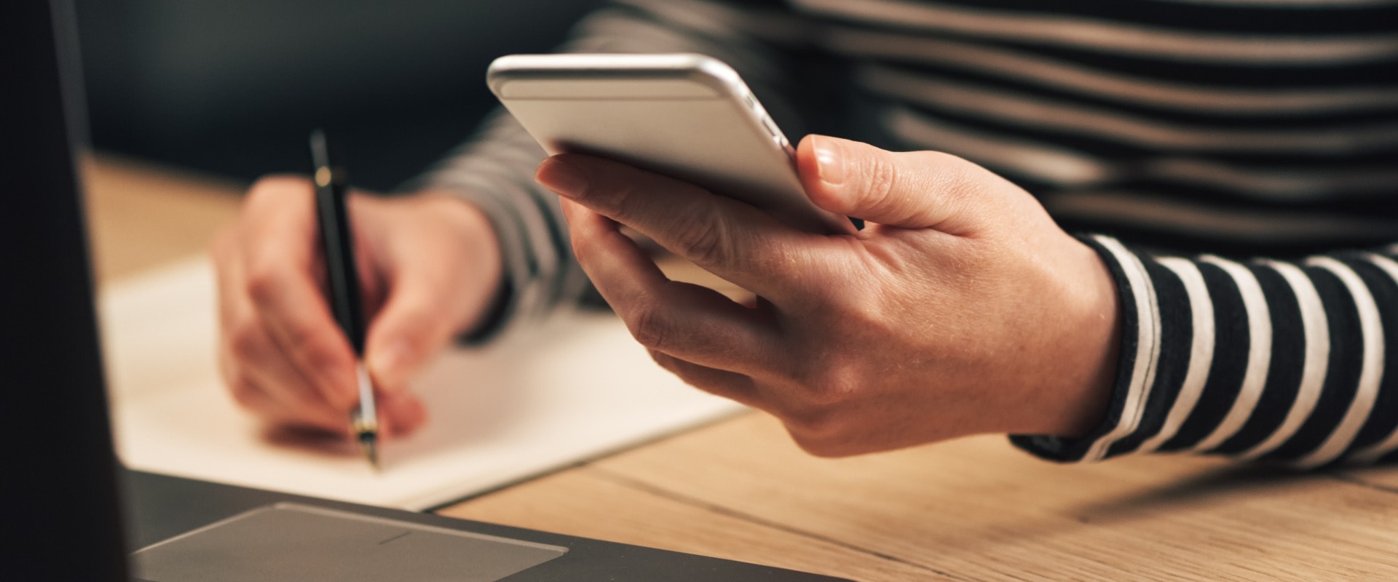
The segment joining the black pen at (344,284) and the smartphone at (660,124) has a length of 29.8 cm.
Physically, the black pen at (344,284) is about 14.6 cm in length.
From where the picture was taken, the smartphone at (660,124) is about 51.8 cm away.
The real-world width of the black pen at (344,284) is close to 1.2 cm.
